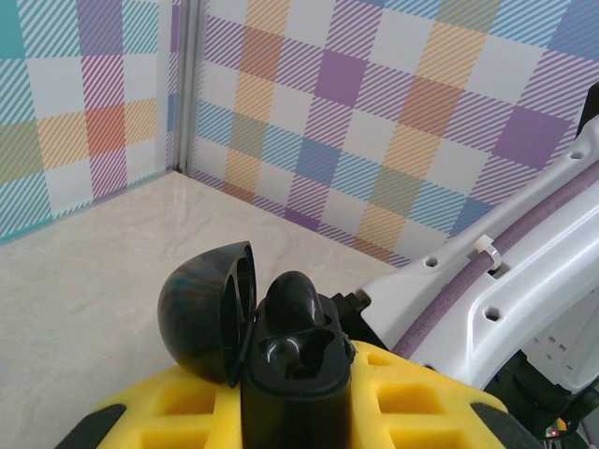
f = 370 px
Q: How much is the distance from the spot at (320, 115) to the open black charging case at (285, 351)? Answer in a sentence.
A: As the crow flies, the spot at (320, 115) to the open black charging case at (285, 351) is 725 millimetres.
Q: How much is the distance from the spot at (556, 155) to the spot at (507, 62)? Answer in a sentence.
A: As the crow flies, the spot at (556, 155) to the spot at (507, 62) is 178 millimetres.
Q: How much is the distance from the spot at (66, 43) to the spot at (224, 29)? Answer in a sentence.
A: As the crow flies, the spot at (66, 43) to the spot at (224, 29) is 313 millimetres.
